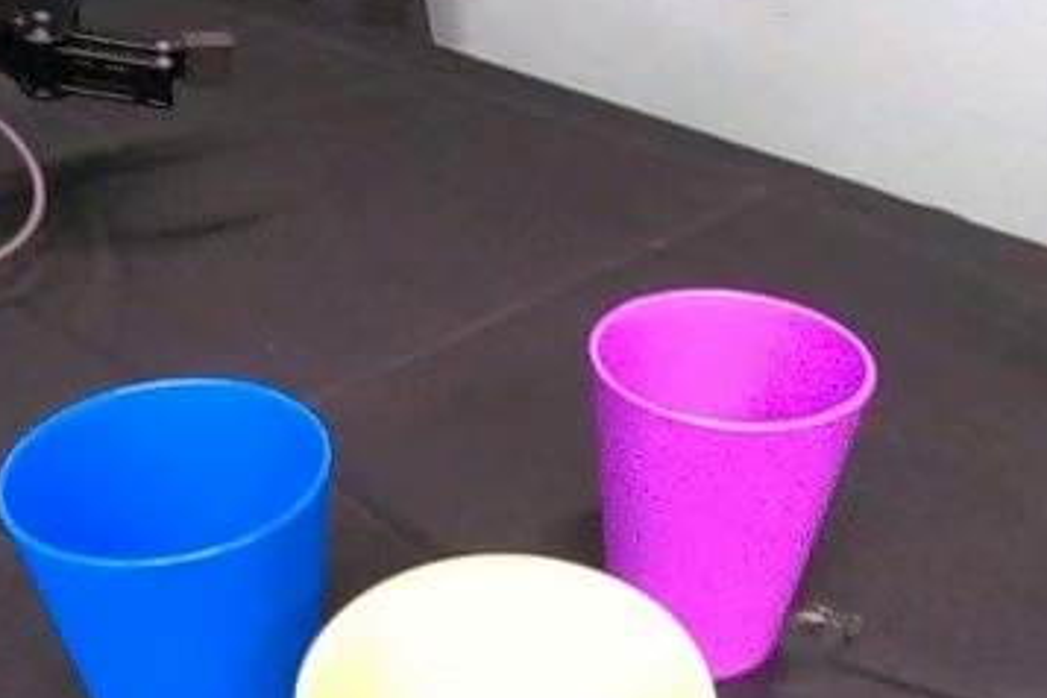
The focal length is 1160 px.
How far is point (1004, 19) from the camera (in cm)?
73.0
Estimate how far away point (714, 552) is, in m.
0.260
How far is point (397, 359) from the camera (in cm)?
42.2
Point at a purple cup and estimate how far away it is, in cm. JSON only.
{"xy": [734, 394], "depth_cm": 30.2}
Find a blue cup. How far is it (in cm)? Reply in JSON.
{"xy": [162, 508], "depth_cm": 26.0}
